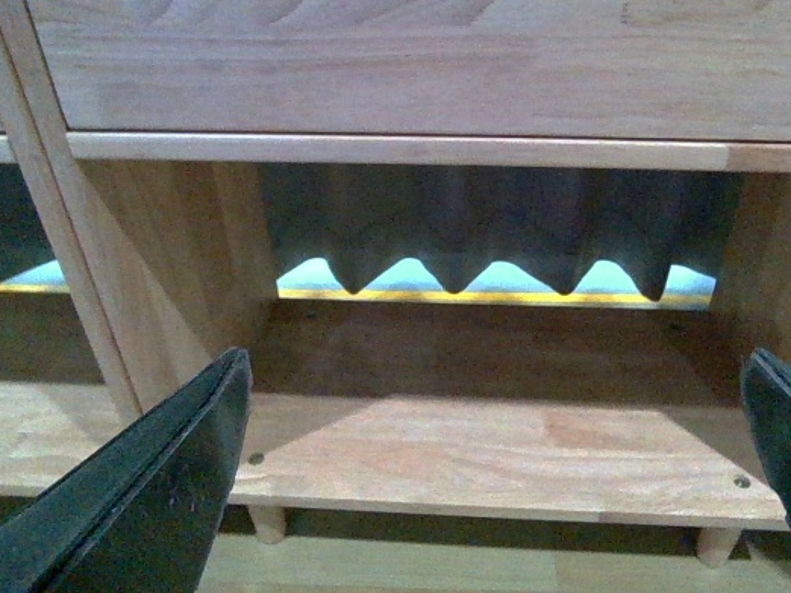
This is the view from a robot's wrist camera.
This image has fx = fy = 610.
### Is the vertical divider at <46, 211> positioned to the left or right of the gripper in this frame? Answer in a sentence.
Aligning the TCP with the vertical divider at <46, 211> requires a shift to the left.

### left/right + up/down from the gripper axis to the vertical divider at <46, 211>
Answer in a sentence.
The sideways and vertical offset from the gripper's axis to the vertical divider at <46, 211> is 10.9 inches to the left and 4.6 inches down.

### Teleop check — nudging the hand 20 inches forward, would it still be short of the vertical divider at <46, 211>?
No.

